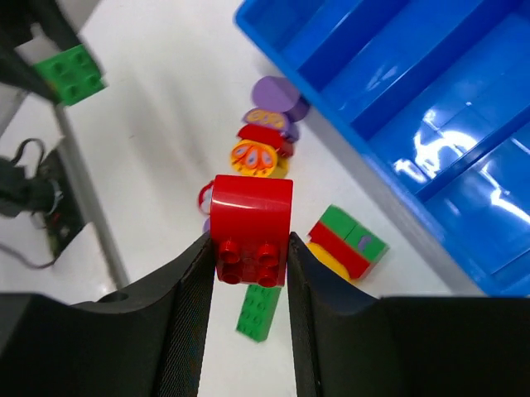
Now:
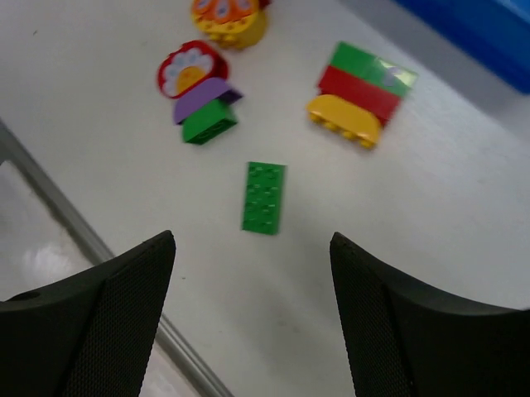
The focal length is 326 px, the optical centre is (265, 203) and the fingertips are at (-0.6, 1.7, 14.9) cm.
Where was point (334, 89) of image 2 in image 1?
[320, 241]
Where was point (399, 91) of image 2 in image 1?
[370, 257]
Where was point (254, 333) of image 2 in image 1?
out of view
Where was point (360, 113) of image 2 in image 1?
[337, 266]
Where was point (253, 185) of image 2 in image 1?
[250, 298]
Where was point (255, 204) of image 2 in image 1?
[249, 313]
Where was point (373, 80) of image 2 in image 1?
[350, 242]
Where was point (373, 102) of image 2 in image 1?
[348, 260]
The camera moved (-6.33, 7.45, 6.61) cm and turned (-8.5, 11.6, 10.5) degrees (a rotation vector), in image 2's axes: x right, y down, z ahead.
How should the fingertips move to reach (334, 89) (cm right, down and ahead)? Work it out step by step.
Same point in image 1: (320, 241)
Lens distortion: small
With the camera's turn undone = (320, 241) rotated by (8.5, -11.6, -10.5) degrees = (255, 188)
Disparity in y = 188 − 89 = 99 px
Pixels from centre = 188 − 203 = -15 px
Depth = (focal length × move down − pixels from centre × move ahead) / disparity = (326 × 7.45 − (-15) × 6.61) / 99 = (2428.7 − (-99.15)) / 99 = 2527.85 / 99 = 25.5 cm
Right of the camera = (x − centre x) × depth / focal length = (334 − 265) × 25.5 / 326 = 5.4 cm
Down from the camera = (y − centre y) × depth / focal length = (89 − 203) × 25.5 / 326 = -8.9 cm
From the fingertips = (right, down, depth) − fingertips = (5.4, -8.9, 25.5) − (-0.6, 1.7, 14.9) = (6.0, -10.6, 10.6) cm
Between the fingers? no
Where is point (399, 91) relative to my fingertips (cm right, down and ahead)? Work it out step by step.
Same point in image 1: (370, 257)
Lens distortion: small
With the camera's turn undone = (370, 257) rotated by (8.5, -11.6, -10.5) degrees = (304, 194)
Disparity in y = 194 − 91 = 103 px
Pixels from centre = 194 − 203 = -9 px
Depth = (focal length × move down − pixels from centre × move ahead) / disparity = (326 × 7.45 − (-9) × 6.61) / 103 = (2428.7 − (-59.49)) / 103 = 2488.19 / 103 = 24.2 cm
Right of the camera ≈ 10.1 cm
Down from the camera ≈ -8.4 cm
From the fingertips = (right, down, depth) − fingertips = (10.1, -8.4, 24.2) − (-0.6, 1.7, 14.9) = (10.7, -10.1, 9.3) cm
Between the fingers? no
